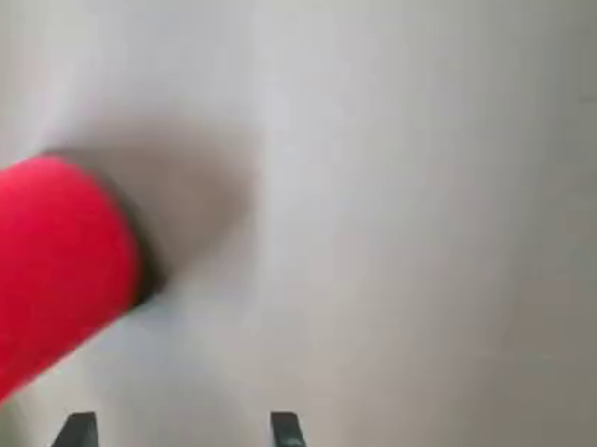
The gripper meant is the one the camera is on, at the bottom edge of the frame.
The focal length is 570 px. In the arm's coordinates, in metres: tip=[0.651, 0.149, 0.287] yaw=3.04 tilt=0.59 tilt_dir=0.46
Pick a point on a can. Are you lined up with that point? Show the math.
Can: pixel (18, 272)
Spot straight below the gripper: (415, 166)
Gap right in the image ~ -0.254 m
Gap up in the image ~ -0.086 m
Image right, in the arm's axes = (cos(yaw), sin(yaw)) = (cos(3.04), sin(3.04)) = (-0.995, 0.101)
Image up, in the arm's axes = (-sin(yaw), cos(yaw)) = (-0.101, -0.995)
Move = gap right * image right + gap up * image up = -0.254 * (-0.995, 0.101) + (-0.086) * (-0.101, -0.995) = (0.261, 0.060) m
Goal = tip + move = (0.651, 0.149) + (0.261, 0.060) = (0.912, 0.209) m
Distance to move = sqrt(0.261**2 + 0.060**2) = 0.268 m
Lined up (within 0.02 m)? 0.268 >= 0.02, so no
